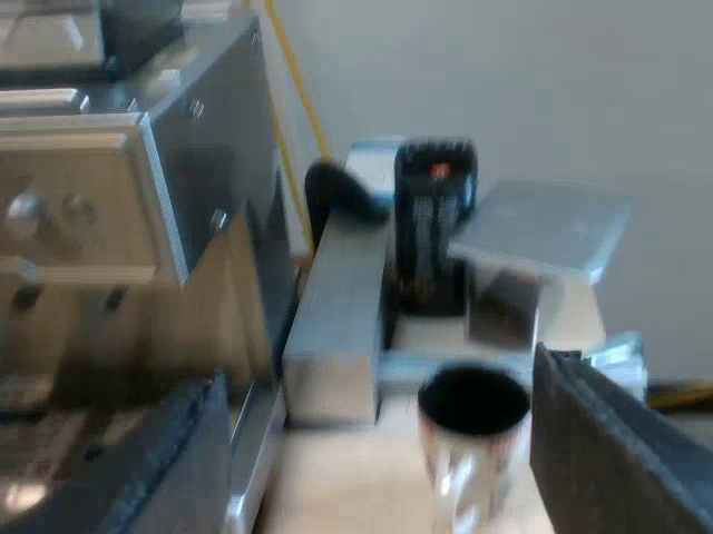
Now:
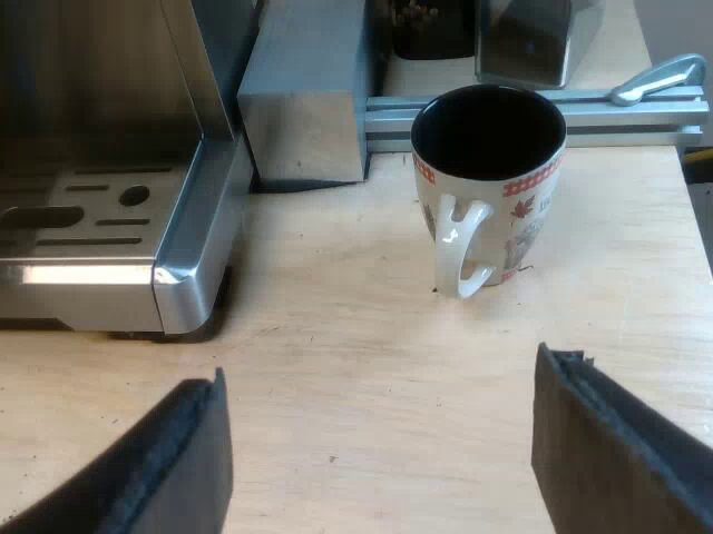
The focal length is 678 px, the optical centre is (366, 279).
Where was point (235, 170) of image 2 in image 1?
[274, 417]
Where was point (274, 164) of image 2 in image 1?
[303, 406]
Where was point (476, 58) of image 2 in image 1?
[465, 320]
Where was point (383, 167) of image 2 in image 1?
[392, 410]
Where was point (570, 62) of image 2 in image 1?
[539, 332]
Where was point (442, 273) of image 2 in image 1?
[440, 515]
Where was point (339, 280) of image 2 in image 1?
[353, 511]
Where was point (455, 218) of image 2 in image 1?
[449, 469]
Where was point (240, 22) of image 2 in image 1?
[285, 296]
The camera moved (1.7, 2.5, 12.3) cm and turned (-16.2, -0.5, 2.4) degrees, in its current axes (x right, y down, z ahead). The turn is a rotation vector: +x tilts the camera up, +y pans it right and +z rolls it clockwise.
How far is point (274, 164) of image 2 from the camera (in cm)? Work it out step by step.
Match in image 1: (303, 406)
Lens distortion: small
With the camera's turn undone = (303, 406) rotated by (16.2, 0.5, -2.4) degrees = (311, 215)
Parallax in y = 215 − 164 = 51 px
Pixels from centre = 215 − 279 = -64 px
Depth = (focal length × move down − pixels from centre × move ahead) ÷ parallax = (678 × 2.5 − (-64) × 12.3) ÷ 51 = (1695 − (-787.2)) ÷ 51 = 2482.2 ÷ 51 = 48.7 cm
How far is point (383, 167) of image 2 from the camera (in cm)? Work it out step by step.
Match in image 1: (392, 410)
Lens distortion: small
With the camera's turn undone = (392, 410) rotated by (16.2, 0.5, -2.4) degrees = (399, 215)
Parallax in y = 215 − 167 = 48 px
Pixels from centre = 215 − 279 = -64 px
Depth = (focal length × move down − pixels from centre × move ahead) ÷ parallax = (678 × 2.5 − (-64) × 12.3) ÷ 48 = (1695 − (-787.2)) ÷ 48 = 2482.2 ÷ 48 = 51.7 cm
